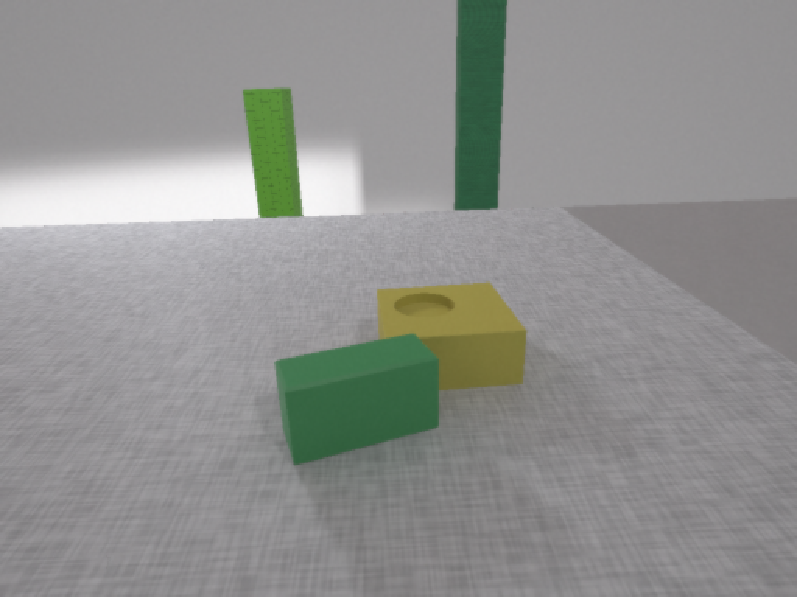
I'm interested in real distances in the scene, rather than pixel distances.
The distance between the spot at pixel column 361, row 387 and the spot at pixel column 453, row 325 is 7.4 cm.
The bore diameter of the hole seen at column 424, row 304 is 3.5 cm.
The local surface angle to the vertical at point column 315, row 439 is 0 degrees.
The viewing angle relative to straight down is 68 degrees.
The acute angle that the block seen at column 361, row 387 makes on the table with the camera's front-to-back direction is 69 degrees.
